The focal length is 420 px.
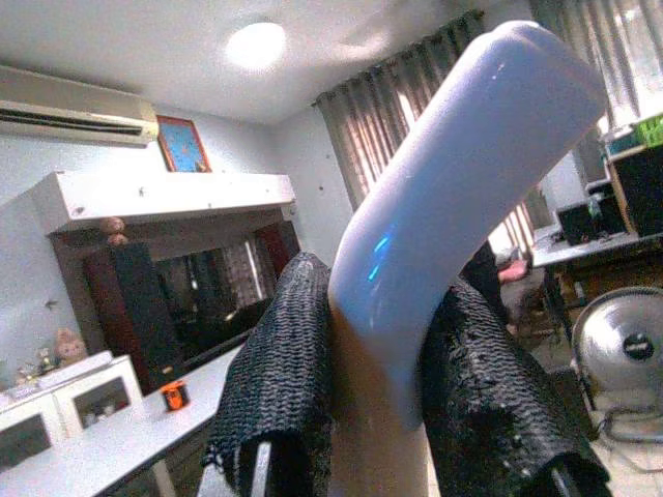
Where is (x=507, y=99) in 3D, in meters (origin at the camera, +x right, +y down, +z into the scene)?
(0.028, -0.023, 0.066)

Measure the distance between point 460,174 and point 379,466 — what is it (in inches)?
2.23

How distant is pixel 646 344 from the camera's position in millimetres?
1322

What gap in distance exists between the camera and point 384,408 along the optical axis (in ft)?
0.251

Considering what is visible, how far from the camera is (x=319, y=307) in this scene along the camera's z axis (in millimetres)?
78

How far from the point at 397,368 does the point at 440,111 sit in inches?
1.78

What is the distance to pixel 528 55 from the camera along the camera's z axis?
0.065 meters

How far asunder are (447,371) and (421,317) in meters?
0.010

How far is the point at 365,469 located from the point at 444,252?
4.6cm

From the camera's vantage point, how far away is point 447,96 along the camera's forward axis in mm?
72

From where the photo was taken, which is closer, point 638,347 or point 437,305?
point 437,305

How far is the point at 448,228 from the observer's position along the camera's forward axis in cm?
6.9

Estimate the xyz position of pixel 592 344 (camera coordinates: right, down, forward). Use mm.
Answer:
(898, 343, 1429)

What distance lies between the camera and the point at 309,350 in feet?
0.212

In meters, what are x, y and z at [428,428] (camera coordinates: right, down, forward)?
(0.016, 0.030, 0.069)

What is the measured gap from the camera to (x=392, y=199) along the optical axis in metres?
0.072

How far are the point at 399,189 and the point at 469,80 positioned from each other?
2.1 cm

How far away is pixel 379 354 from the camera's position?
0.073 m

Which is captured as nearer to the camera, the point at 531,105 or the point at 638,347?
the point at 531,105

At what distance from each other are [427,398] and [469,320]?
0.015m
